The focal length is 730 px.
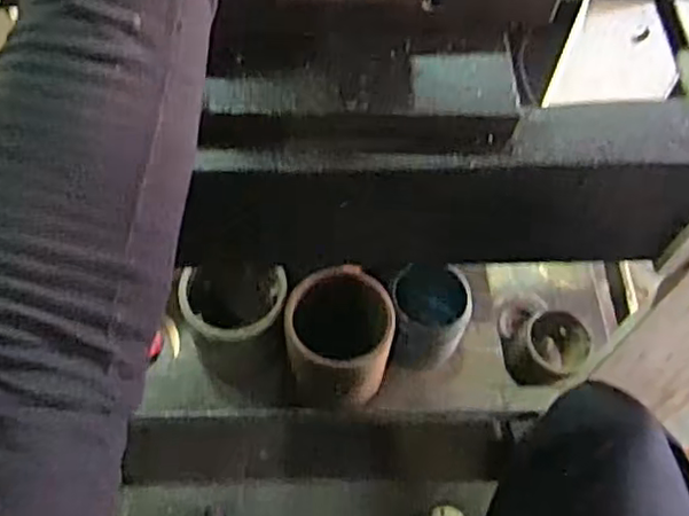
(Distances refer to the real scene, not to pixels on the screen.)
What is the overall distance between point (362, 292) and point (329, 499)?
0.918ft

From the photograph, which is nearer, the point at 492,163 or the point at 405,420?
the point at 492,163

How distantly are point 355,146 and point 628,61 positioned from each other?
1.469 ft

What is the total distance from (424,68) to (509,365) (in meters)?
0.627

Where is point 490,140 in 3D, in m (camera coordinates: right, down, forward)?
(0.085, -0.069, 0.433)

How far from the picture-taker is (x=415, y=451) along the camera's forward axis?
95.3 centimetres

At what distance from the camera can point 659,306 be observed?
1.925 ft

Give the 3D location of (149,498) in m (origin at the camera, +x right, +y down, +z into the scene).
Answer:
(-0.243, 0.297, 0.923)

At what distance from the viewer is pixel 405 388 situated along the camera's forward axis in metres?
0.878

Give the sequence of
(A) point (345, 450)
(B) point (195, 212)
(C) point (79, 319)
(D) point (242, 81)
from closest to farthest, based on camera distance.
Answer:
(C) point (79, 319), (D) point (242, 81), (B) point (195, 212), (A) point (345, 450)

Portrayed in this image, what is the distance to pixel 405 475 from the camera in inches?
37.36

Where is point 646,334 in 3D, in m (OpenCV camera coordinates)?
(0.246, 0.061, 0.624)

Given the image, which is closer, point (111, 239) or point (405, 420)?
point (111, 239)

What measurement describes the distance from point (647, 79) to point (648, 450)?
37.1 cm

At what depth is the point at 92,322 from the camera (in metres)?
0.259

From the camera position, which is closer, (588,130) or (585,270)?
(588,130)

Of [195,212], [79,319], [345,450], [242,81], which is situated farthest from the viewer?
[345,450]

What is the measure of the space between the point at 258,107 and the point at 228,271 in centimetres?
46.6

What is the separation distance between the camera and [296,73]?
0.418 metres

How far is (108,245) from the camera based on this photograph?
0.262 meters

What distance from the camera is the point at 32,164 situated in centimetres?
24.9

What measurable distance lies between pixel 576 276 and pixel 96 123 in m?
0.892

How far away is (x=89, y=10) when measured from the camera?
252 mm
